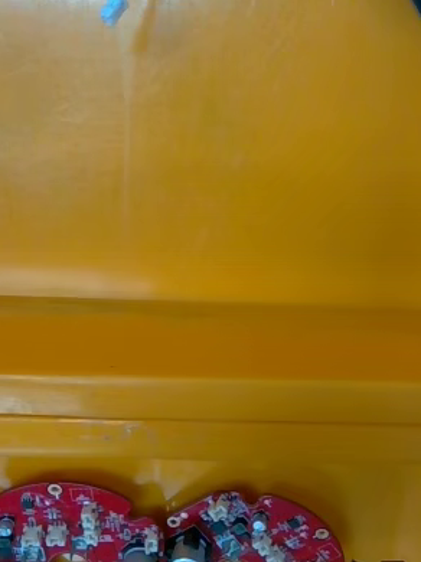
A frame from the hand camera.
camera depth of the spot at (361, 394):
7 inches.
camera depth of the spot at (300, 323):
9 inches.
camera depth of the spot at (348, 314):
9 inches.
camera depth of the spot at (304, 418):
7 inches.
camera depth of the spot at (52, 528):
10 inches.
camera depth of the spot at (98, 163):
9 inches.
